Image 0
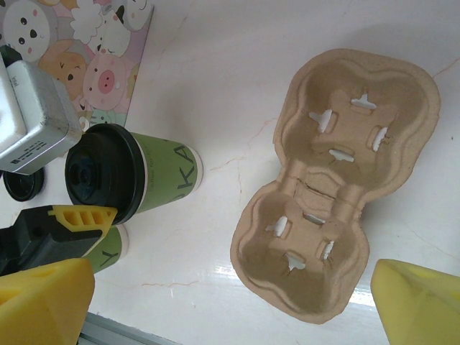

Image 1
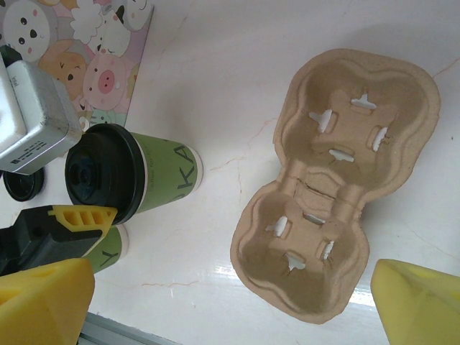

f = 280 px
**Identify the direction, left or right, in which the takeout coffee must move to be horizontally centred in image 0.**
right

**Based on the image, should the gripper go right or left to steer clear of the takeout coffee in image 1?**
right

